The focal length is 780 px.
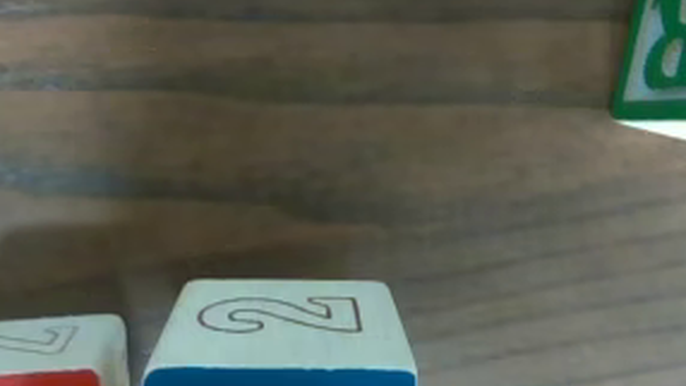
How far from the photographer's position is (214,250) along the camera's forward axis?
13.0 cm

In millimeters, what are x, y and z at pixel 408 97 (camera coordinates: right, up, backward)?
(11, 16, -134)

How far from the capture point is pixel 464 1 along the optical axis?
0.135m

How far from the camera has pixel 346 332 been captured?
0.308ft

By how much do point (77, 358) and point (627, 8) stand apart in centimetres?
10.8

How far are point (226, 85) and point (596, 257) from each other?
0.235 ft

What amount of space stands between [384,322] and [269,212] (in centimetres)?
4.0

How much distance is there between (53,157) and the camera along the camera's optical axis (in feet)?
0.406

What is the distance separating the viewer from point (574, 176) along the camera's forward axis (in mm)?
141

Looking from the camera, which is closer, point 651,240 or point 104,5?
point 104,5

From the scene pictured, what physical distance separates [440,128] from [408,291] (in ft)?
0.094

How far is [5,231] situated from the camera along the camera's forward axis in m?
0.123

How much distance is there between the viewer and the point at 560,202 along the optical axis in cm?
14.0

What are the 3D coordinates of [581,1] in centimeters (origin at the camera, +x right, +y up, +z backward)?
(4.1, 3.3, -13.9)

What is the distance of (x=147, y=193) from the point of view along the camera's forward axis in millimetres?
127

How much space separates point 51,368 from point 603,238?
0.314 feet

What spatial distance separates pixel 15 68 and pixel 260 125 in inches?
1.61

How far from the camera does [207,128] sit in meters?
0.128

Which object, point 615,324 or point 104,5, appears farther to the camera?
point 615,324

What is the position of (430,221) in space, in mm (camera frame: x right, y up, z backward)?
(15, -5, -136)
